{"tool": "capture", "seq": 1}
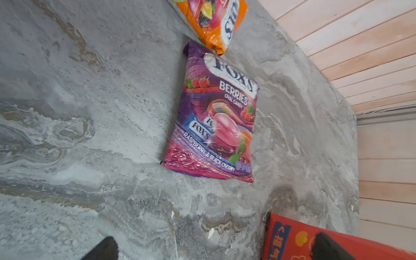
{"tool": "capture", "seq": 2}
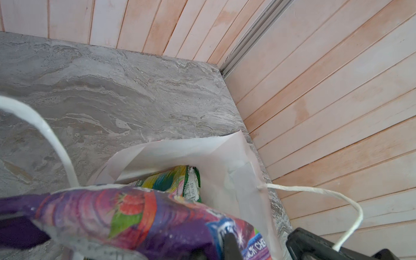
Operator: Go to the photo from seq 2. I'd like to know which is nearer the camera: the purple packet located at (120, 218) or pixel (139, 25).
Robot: the purple packet located at (120, 218)
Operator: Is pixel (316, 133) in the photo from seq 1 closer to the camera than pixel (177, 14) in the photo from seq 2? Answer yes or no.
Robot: yes
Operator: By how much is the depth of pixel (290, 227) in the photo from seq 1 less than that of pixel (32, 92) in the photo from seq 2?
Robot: 0.106m
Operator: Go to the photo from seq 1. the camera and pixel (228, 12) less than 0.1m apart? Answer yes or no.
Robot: no
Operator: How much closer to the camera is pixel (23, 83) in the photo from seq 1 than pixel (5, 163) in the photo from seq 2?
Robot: 0.167m
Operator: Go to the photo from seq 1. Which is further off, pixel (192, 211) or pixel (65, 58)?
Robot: pixel (192, 211)
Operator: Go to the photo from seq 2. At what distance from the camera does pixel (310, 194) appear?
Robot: approximately 0.642m
